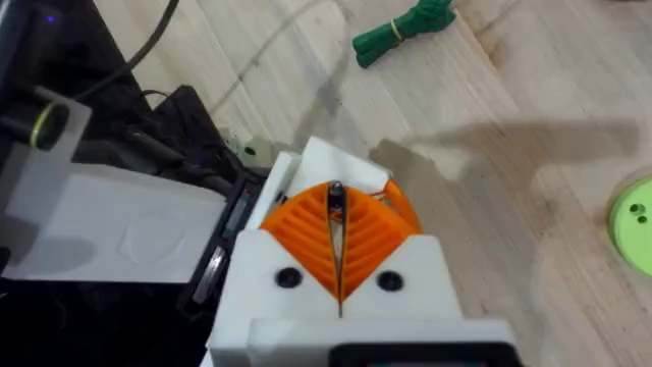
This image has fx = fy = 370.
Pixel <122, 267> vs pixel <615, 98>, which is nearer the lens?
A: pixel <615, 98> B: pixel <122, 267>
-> B
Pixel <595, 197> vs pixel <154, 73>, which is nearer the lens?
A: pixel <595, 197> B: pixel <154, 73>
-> A
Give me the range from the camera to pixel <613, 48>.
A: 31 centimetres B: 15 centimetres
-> A
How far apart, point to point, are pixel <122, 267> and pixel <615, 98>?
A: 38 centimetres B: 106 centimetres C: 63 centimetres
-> A
